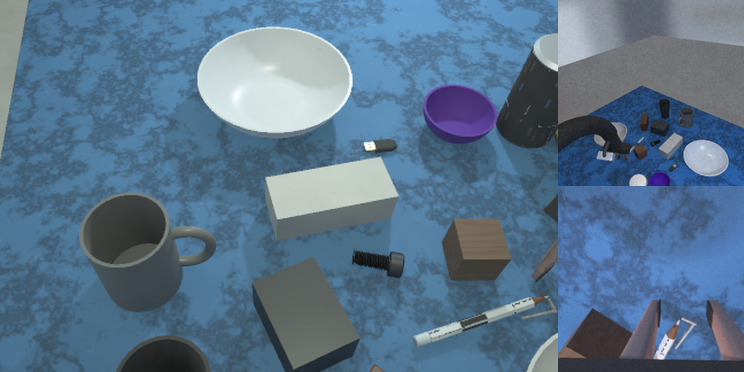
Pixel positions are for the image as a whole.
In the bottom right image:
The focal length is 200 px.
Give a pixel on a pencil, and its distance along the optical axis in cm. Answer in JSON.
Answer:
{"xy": [667, 342], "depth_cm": 17.3}

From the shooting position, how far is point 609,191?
13.0 centimetres

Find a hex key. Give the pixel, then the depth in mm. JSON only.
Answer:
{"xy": [686, 331], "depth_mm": 173}

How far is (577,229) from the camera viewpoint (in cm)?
14.6

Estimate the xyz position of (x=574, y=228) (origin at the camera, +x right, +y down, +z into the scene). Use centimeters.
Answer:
(-5.5, -3.6, 14.6)

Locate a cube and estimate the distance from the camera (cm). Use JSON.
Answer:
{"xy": [596, 339], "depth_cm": 15.9}

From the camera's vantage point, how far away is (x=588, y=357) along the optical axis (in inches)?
5.69

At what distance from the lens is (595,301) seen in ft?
0.574

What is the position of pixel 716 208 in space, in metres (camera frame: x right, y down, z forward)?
(0.043, -0.046, 0.124)

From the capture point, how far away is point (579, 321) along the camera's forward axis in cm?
18.9

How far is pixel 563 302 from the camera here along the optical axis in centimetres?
18.1

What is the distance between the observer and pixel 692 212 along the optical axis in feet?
0.421

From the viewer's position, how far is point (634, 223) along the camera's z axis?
0.451 ft

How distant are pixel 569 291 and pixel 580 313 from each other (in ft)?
0.080
